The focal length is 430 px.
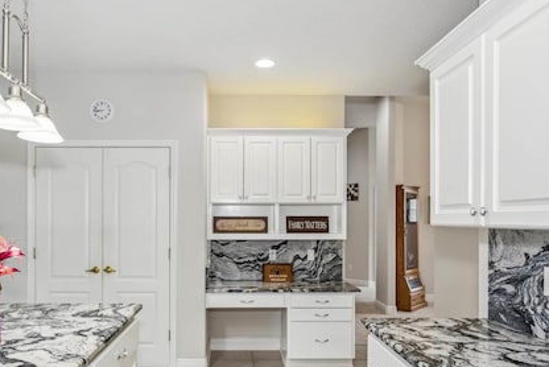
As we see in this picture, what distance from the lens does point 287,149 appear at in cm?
440

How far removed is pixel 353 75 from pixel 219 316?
9.21 ft

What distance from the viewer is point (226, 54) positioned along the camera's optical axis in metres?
3.68

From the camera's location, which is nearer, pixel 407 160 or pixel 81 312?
pixel 81 312

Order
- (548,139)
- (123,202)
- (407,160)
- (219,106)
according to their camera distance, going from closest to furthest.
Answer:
(548,139), (123,202), (219,106), (407,160)

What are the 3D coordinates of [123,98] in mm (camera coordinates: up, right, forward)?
(796, -1429, 4007)

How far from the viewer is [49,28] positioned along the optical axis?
122 inches

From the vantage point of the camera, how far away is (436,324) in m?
2.07

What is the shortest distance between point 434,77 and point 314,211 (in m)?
2.59

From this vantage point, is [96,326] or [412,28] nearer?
[96,326]

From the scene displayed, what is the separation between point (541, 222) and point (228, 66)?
3022 millimetres

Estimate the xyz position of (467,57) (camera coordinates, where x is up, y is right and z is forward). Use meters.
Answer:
(0.52, 0.80, 1.94)

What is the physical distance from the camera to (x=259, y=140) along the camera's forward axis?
14.4 feet

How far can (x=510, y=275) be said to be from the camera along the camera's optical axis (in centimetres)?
210

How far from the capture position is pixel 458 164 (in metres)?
1.97

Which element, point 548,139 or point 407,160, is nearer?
point 548,139

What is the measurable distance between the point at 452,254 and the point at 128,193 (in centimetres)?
281

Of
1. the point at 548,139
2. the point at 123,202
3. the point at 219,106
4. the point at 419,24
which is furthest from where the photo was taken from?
the point at 219,106

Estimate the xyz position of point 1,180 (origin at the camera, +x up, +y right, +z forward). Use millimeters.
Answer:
(34, -2560, 3834)

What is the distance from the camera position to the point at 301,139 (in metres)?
4.42

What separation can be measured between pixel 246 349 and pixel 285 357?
0.59 metres

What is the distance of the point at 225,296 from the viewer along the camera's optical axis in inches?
157

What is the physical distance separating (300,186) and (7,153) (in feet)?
9.28
